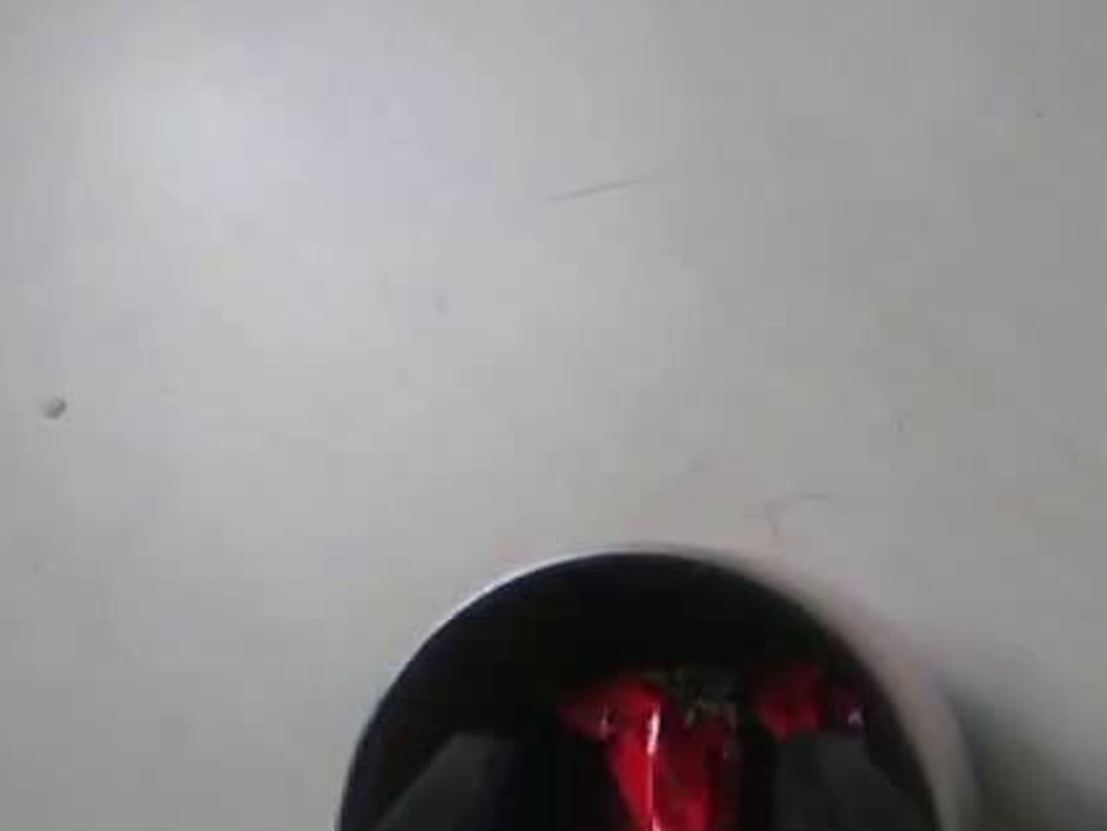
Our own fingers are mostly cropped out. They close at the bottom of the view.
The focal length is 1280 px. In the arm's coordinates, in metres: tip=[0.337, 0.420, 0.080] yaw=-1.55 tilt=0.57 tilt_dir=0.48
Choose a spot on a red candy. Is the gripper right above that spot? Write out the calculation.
Red candy: pixel (685, 800)
Going straight down, the gripper lands at: (735, 789)
Offset right in the picture ≈ -0.006 m
Offset up in the picture ≈ -0.001 m
Picture right, in the arm's axes = (cos(yaw), sin(yaw)) = (cos(-1.55), sin(-1.55)) = (0.021, -1.000)
Picture up, in the arm's axes = (-sin(yaw), cos(yaw)) = (1.000, 0.021)
Move = offset right × picture right + offset up × picture up = -0.006 × (0.021, -1.000) + (-0.001) × (1.000, 0.021) = (-0.001, 0.006) m
Goal = tip + move = (0.337, 0.420) + (-0.001, 0.006) = (0.336, 0.426) m
Length of the move = √((-0.001)² + 0.006²) = 0.006 m
Lined up (within 0.02 m)? 0.006 < 0.02, so yes
